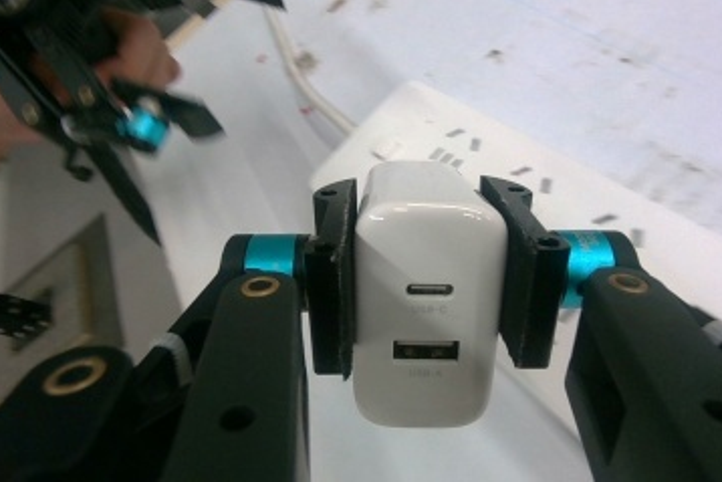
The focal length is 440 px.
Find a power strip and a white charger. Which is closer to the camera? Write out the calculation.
Power strip: at (422, 128), depth ≈ 23.1 cm
White charger: at (432, 232), depth ≈ 8.9 cm
Compare the depths: 8.9 < 23.1
Closer to the camera: white charger
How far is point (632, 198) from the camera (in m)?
0.171
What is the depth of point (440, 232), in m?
0.089
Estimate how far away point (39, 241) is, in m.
1.810
